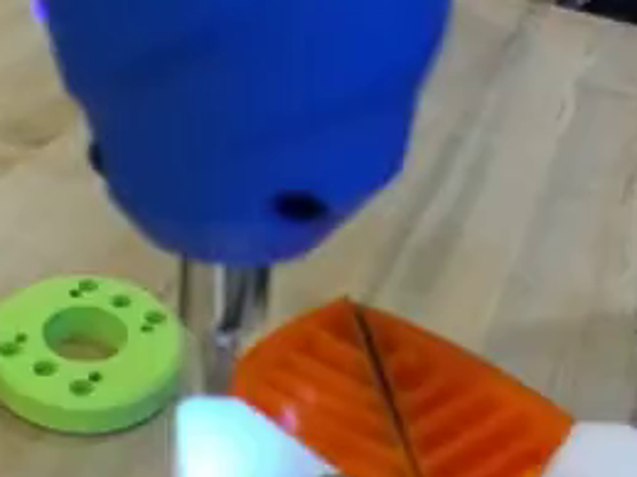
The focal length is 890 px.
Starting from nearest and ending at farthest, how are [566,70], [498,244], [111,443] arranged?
[111,443]
[498,244]
[566,70]

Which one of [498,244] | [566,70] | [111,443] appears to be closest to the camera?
[111,443]

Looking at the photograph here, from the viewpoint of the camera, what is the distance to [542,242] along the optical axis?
0.56m

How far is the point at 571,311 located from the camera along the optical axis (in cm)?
50.6

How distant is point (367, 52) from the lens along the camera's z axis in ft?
0.30

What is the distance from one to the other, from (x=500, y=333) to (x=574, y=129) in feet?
0.89

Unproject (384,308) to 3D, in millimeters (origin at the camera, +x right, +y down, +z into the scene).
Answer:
(33, 36, 475)

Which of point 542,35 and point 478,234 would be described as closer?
point 478,234

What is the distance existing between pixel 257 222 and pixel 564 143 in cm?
60.3

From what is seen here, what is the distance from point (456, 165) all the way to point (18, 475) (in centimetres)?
37.7

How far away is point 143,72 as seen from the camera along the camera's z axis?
92mm

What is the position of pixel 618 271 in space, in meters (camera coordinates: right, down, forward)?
(0.165, 0.020, 0.547)

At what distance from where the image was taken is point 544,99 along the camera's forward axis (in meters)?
0.74

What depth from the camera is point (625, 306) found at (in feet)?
1.71

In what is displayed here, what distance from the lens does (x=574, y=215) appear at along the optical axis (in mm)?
593

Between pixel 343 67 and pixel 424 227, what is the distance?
46.1 centimetres

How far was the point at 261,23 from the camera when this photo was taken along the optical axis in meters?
0.09

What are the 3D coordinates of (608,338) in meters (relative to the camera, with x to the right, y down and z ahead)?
(0.144, 0.052, 0.491)

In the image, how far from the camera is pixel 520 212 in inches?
22.99

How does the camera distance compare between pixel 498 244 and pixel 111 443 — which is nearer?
pixel 111 443

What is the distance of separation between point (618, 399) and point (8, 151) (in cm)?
36.2

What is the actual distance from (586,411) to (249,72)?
0.38m
